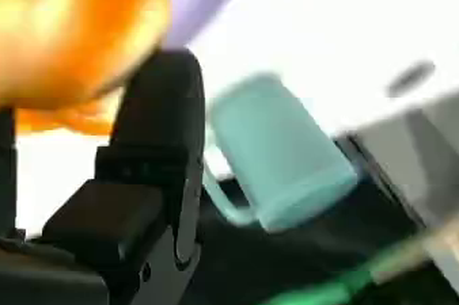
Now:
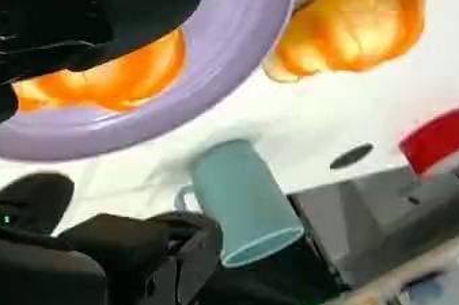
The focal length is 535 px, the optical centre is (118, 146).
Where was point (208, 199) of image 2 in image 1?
[234, 152]
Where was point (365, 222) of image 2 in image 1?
[444, 156]
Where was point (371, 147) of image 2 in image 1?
[431, 65]
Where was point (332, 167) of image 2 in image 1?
[387, 95]
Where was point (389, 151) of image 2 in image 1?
[454, 65]
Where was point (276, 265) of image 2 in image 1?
[344, 214]
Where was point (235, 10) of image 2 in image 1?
out of view
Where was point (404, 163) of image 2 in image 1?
out of view
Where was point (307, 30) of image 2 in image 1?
out of view
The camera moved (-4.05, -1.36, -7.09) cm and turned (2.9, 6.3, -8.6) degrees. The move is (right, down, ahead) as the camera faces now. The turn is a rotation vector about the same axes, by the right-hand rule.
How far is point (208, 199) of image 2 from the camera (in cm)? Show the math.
Same point in image 1: (234, 152)
Lens distortion: small
Without the rotation = (234, 152) rotated by (-2.9, -6.3, 8.6) degrees = (170, 191)
Parallax in x = 170 - 208 = -38 px
Pixels from centre = 170 - 118 = 52 px
Depth = (focal length × move right - pixels from centre × move ahead) / parallax = (535 × (-4.05) - 52 × (-7.09)) / (-38) = (-2166.75 - (-368.68)) / (-38) = -1798.07 / (-38) = 47.3 cm
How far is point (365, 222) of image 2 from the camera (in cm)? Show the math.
Same point in image 1: (444, 156)
Lens distortion: small
Without the rotation = (444, 156) rotated by (-2.9, -6.3, 8.6) degrees = (363, 224)
Parallax in x = 363 - 365 = -2 px, too small to triangulate
Depth by eye ≈ 210.0 cm
